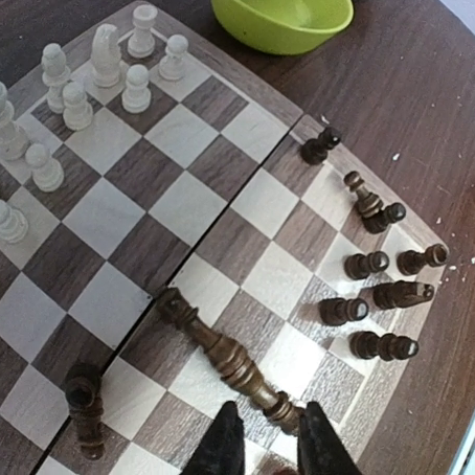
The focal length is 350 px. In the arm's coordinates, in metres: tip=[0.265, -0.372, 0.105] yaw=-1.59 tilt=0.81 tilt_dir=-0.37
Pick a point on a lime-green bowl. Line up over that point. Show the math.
Lime-green bowl: pixel (319, 9)
Going straight down, the gripper lands at: (224, 391)
Error right in the image ≈ 0.062 m
Error up in the image ≈ 0.276 m
Image right, in the arm's axes = (cos(yaw), sin(yaw)) = (cos(-1.59), sin(-1.59)) = (-0.019, -1.000)
Image up, in the arm's axes = (-sin(yaw), cos(yaw)) = (1.000, -0.019)
Move = error right × image right + error up × image up = 0.062 × (-0.019, -1.000) + 0.276 × (1.000, -0.019) = (0.275, -0.067) m
Goal = tip + move = (0.265, -0.372) + (0.275, -0.067) = (0.540, -0.439) m
Length of the move = √(0.275² + (-0.067)²) = 0.283 m
Lined up before moving (within 0.02 m)? 0.283 ≥ 0.02, so no
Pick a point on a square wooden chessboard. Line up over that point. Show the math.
Square wooden chessboard: pixel (191, 193)
Going straight down, the gripper lands at: (224, 391)
Error right in the image ≈ -0.020 m
Error up in the image ≈ 0.096 m
Image right, in the arm's axes = (cos(yaw), sin(yaw)) = (cos(-1.59), sin(-1.59)) = (-0.019, -1.000)
Image up, in the arm's axes = (-sin(yaw), cos(yaw)) = (1.000, -0.019)
Move = error right × image right + error up × image up = -0.020 × (-0.019, -1.000) + 0.096 × (1.000, -0.019) = (0.096, 0.018) m
Goal = tip + move = (0.265, -0.372) + (0.096, 0.018) = (0.361, -0.354) m
Length of the move = √(0.096² + 0.018²) = 0.098 m
Lined up before moving (within 0.02 m)? 0.098 ≥ 0.02, so no
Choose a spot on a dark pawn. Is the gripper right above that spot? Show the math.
Dark pawn: pixel (315, 150)
Going straight down, the gripper lands at: (224, 391)
Error right in the image ≈ 0.046 m
Error up in the image ≈ 0.128 m
Image right, in the arm's axes = (cos(yaw), sin(yaw)) = (cos(-1.59), sin(-1.59)) = (-0.019, -1.000)
Image up, in the arm's axes = (-sin(yaw), cos(yaw)) = (1.000, -0.019)
Move = error right × image right + error up × image up = 0.046 × (-0.019, -1.000) + 0.128 × (1.000, -0.019) = (0.127, -0.048) m
Goal = tip + move = (0.265, -0.372) + (0.127, -0.048) = (0.392, -0.420) m
Length of the move = √(0.127² + (-0.048)²) = 0.136 m
Lined up (within 0.02 m)? 0.136 ≥ 0.02, so no
